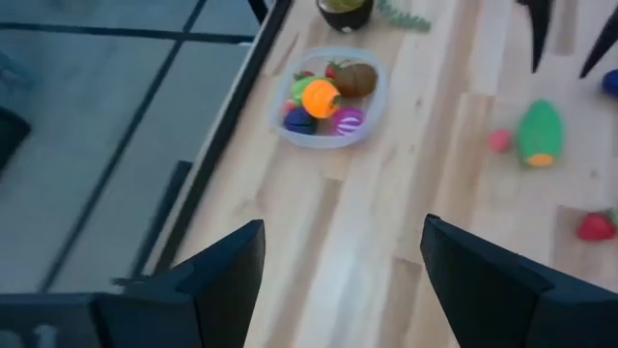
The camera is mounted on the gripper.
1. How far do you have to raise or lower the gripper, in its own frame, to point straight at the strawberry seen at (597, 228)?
down: 11.1cm
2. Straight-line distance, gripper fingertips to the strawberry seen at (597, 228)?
37.6cm
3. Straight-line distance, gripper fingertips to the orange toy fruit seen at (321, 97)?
35.5cm
